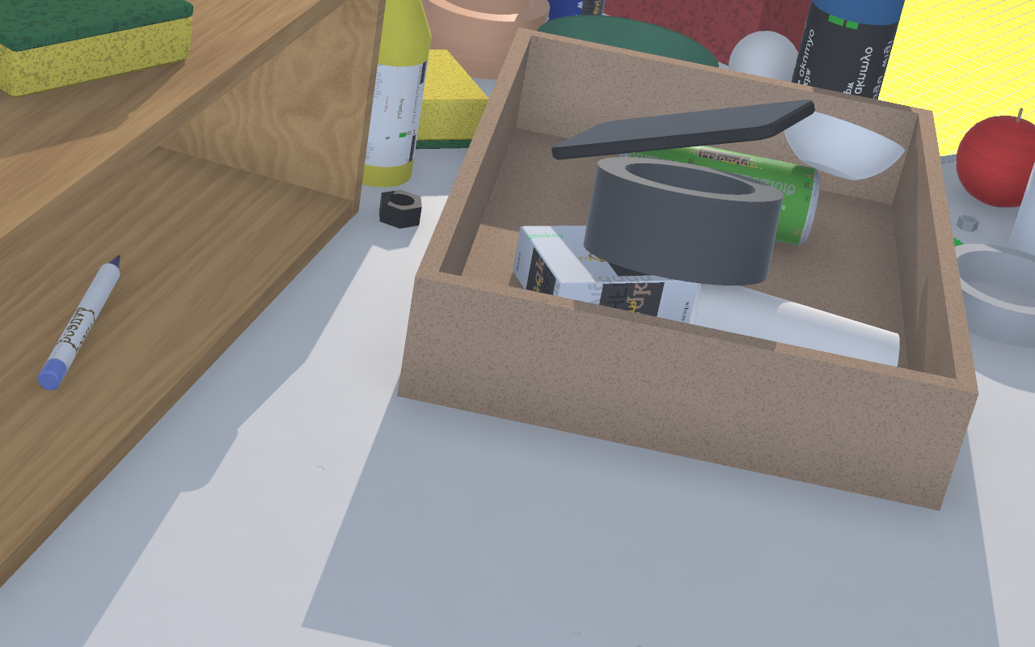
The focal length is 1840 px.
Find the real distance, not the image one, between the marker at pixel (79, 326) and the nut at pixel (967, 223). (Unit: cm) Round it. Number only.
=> 66
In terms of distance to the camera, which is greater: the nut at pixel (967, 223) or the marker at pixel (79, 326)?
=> nut
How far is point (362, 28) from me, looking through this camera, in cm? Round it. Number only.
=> 112
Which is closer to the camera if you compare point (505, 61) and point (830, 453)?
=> point (830, 453)
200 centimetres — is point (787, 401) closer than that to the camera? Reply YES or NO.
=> YES
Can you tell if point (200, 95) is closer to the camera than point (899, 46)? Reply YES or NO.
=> YES
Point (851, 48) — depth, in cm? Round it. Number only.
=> 135
